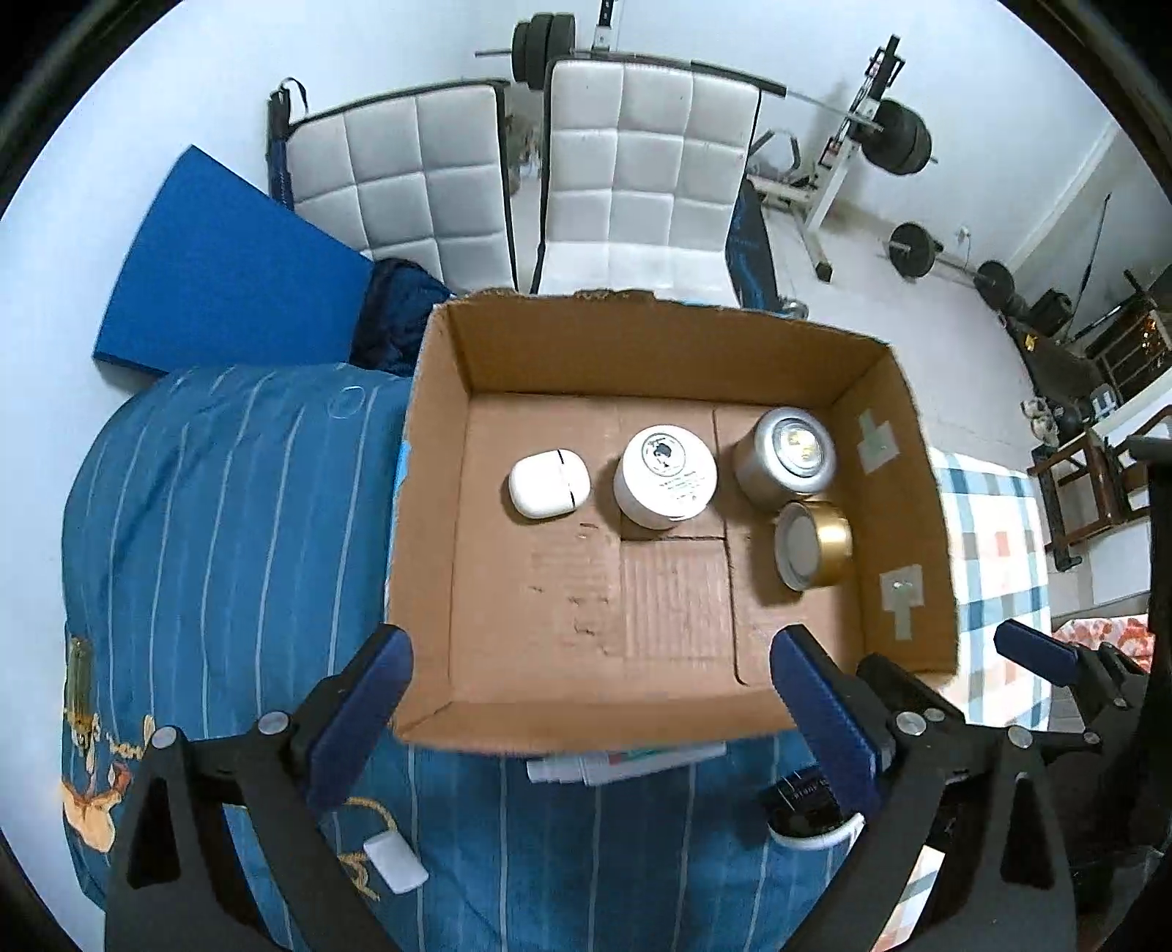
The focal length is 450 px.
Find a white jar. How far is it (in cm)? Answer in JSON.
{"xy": [665, 477], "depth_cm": 29.3}
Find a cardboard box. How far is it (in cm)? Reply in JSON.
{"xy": [587, 629], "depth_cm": 29.0}
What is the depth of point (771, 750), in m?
0.27
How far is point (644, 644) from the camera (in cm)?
29.1
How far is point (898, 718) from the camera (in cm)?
6.4
